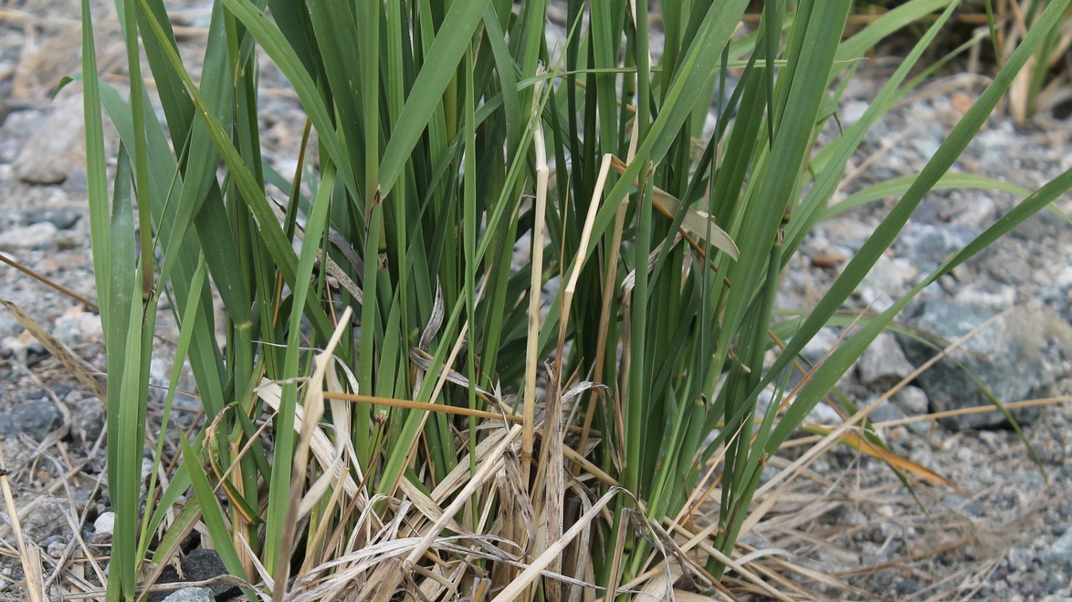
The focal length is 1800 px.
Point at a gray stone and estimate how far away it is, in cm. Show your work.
Location: (982, 358)
Edge pixels: (905, 353), (1049, 364)
Size in pixels = √((1049 − 905)² + (364 − 353)²) = 144 px
True size ≈ 8.2 cm
Depth = focal length × true size / size in pixels = 1800 × 8.2 / 144 = 102.5 cm
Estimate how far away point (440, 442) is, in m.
0.66
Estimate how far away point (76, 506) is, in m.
0.75
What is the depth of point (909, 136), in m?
1.28
